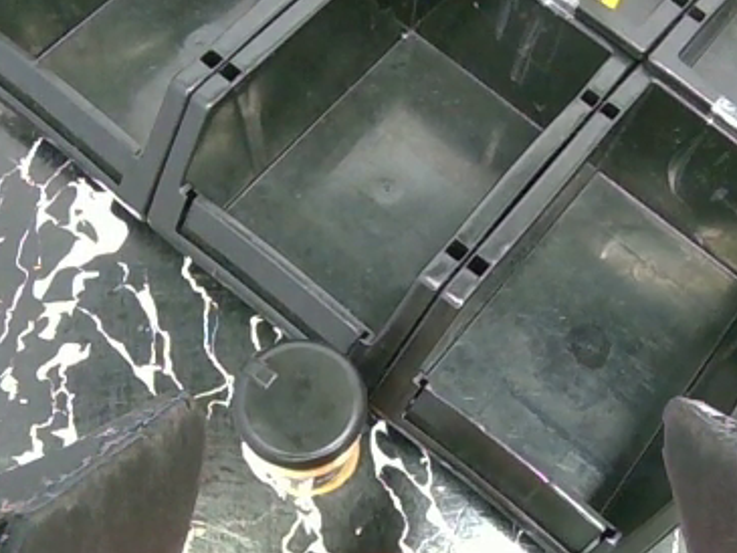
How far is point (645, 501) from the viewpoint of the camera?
0.970 feet

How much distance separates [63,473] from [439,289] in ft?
0.639

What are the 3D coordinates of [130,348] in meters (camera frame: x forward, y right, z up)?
(0.355, -0.103, -0.032)

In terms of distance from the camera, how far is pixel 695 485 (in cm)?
12.8

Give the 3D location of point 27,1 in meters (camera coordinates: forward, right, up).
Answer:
(0.373, -0.151, 0.123)

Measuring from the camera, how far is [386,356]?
30.3cm

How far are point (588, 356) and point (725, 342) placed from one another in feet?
0.215

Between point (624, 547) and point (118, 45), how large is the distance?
329mm

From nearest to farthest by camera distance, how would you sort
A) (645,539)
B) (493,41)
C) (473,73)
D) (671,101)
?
(645,539) → (671,101) → (493,41) → (473,73)

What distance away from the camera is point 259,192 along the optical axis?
14.89 inches

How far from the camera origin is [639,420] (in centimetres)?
34.7

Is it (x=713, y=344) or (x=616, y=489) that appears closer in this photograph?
(x=616, y=489)

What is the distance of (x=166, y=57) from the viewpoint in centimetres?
40.3

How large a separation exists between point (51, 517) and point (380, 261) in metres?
0.281

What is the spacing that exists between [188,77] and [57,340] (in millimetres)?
131

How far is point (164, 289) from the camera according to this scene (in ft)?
1.196

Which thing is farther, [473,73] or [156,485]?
[473,73]

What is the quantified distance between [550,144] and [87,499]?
0.804 feet

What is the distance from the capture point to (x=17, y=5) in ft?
1.213

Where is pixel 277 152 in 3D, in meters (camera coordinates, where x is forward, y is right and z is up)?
(0.380, -0.042, 0.058)

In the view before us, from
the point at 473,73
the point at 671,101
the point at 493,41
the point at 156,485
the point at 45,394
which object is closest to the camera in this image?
the point at 156,485

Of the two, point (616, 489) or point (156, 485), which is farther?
point (616, 489)

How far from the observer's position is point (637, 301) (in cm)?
36.7
